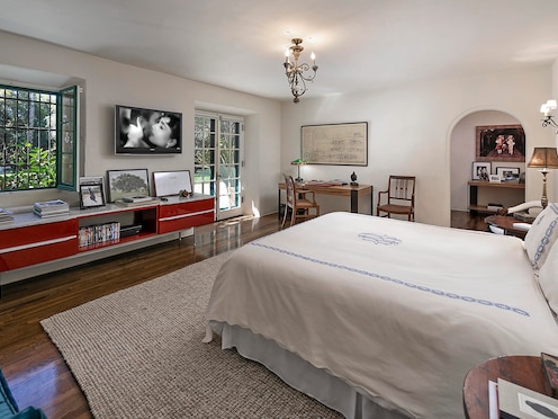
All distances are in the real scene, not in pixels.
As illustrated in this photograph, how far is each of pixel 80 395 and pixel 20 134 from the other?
325 cm

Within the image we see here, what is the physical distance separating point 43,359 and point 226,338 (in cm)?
117

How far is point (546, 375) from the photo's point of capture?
872mm

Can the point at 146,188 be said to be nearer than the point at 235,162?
Yes

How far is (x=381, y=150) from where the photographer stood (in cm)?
561

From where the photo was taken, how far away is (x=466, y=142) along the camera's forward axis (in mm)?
6945

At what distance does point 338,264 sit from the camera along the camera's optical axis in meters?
1.90

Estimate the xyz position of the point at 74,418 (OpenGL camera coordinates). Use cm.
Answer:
(-101, -104, -167)

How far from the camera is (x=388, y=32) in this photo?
302cm

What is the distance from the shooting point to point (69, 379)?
1.97 meters

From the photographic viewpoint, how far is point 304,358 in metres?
1.65

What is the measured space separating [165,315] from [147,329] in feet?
0.68

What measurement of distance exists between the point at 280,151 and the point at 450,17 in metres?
4.59

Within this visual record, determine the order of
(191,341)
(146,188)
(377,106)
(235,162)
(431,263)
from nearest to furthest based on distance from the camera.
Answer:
(431,263) < (191,341) < (146,188) < (377,106) < (235,162)

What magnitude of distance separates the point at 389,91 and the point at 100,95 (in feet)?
14.2

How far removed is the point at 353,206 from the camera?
542 cm

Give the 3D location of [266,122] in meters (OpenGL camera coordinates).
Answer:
(-0.25, 1.78, -6.58)

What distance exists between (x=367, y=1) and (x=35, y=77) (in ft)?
11.6

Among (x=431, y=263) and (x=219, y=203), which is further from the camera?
(x=219, y=203)

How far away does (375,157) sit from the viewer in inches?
224

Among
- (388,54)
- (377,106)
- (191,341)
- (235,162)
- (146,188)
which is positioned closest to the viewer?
(191,341)

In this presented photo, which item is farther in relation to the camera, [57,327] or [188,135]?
[188,135]

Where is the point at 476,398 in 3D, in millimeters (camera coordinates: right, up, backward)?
(532, -507, -826)
